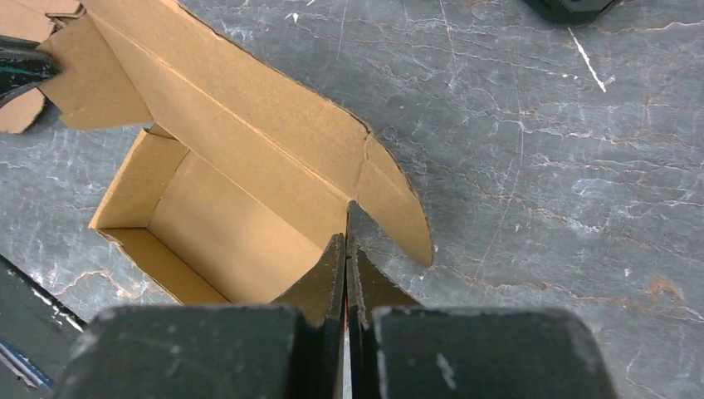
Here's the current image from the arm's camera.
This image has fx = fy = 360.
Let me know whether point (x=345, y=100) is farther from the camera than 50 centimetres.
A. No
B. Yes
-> A
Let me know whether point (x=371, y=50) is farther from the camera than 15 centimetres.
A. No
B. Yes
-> B
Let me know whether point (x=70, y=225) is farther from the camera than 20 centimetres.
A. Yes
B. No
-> A
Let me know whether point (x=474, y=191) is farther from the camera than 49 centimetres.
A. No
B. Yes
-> A
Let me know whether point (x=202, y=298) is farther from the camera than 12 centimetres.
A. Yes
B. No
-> A
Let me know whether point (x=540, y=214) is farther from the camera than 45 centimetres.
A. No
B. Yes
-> A
